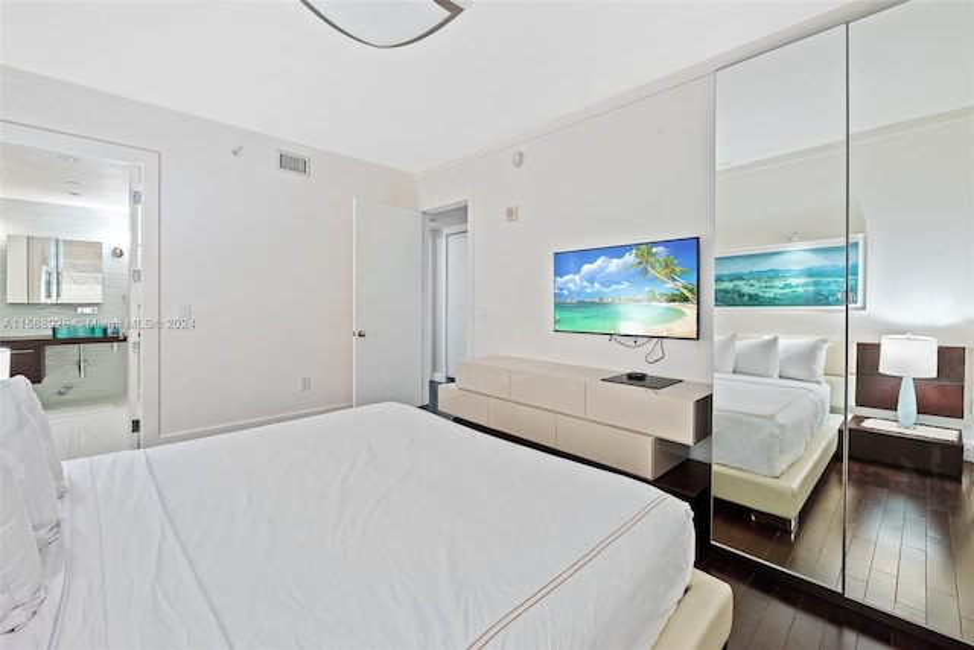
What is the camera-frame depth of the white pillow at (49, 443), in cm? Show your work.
Opposite edges: (14, 376), (66, 491)
Physical span across the view ≈ 38.8 cm
Span in pixels = sqrt((66 - 14)^2 + (491 - 376)^2) = 126 px
Focal length ≈ 420 px
Depth = focal length * physical span / span in pixels = 420 * 38.8 / 126 = 129.3 cm
